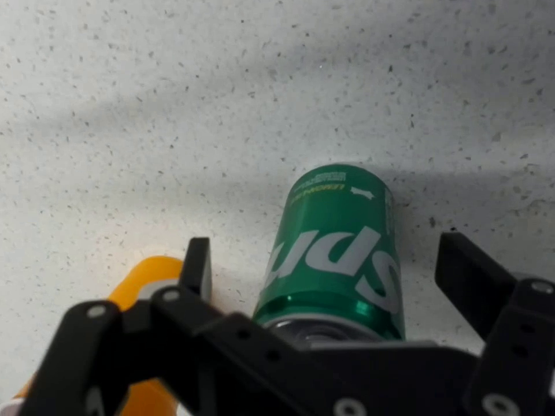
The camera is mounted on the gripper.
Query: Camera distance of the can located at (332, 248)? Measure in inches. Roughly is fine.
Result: 6
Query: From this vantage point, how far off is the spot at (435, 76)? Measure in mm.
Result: 179
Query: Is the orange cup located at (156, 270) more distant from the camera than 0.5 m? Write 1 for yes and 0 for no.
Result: 0
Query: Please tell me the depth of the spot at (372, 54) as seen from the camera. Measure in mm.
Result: 178
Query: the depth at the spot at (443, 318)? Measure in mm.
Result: 260
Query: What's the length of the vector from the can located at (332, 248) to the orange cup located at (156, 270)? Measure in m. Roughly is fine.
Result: 0.14
